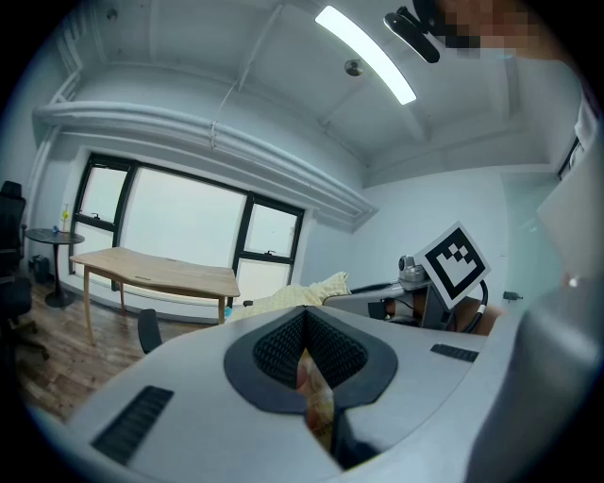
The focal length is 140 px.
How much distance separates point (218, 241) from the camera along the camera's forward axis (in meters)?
1.822

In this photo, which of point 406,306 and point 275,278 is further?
point 275,278

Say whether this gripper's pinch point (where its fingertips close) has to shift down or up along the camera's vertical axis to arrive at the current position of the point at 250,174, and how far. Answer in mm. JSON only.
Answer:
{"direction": "up", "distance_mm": 909}

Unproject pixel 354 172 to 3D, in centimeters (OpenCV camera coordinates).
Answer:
(105.1, -137.9, 266.3)

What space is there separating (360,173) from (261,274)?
2.776m

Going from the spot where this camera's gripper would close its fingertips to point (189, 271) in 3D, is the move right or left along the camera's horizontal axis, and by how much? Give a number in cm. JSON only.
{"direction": "left", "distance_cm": 107.2}

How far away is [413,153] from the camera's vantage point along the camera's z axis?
195.2 centimetres

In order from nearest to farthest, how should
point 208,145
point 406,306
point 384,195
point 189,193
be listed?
point 406,306 → point 208,145 → point 189,193 → point 384,195

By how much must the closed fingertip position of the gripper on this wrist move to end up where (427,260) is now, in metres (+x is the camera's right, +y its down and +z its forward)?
(0.120, -0.031, 0.008)

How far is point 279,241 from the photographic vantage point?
2291 millimetres

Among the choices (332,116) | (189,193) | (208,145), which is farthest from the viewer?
(332,116)

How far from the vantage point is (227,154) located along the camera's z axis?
1.459 meters

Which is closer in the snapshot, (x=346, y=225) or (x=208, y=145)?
(x=208, y=145)

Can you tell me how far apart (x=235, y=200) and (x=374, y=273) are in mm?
2533

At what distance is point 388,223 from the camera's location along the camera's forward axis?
7.390ft

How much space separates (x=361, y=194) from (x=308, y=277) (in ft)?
6.618

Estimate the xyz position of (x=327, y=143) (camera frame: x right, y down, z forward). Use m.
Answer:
(0.450, -1.725, 2.266)

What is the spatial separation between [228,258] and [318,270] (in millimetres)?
1446

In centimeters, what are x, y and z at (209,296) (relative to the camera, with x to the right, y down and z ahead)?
(-69.7, 42.7, 90.5)

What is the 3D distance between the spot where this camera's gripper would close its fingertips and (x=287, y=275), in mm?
2356

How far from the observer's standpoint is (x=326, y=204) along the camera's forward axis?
2405mm

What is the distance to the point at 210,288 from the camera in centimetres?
93.5

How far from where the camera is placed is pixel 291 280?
2361 mm

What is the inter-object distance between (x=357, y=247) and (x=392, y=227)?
75.9 cm

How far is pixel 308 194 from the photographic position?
2.209 m

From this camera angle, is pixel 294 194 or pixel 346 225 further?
pixel 346 225

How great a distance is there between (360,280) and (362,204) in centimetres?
137.9
